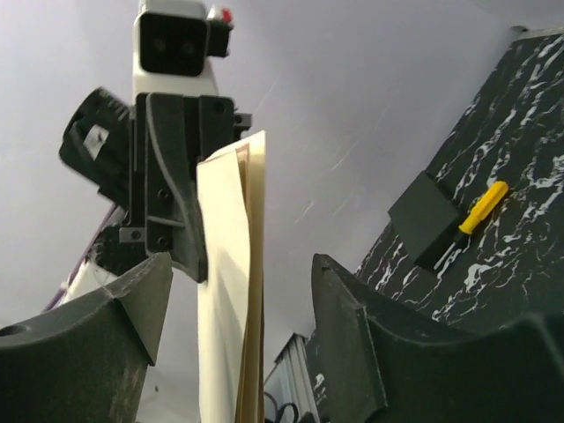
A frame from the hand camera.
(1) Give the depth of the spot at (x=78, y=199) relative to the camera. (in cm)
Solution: 72.7
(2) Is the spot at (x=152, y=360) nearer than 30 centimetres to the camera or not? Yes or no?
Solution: yes
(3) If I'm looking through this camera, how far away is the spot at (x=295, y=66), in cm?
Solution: 69.2
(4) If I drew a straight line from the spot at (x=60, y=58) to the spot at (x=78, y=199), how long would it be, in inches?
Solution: 10.2
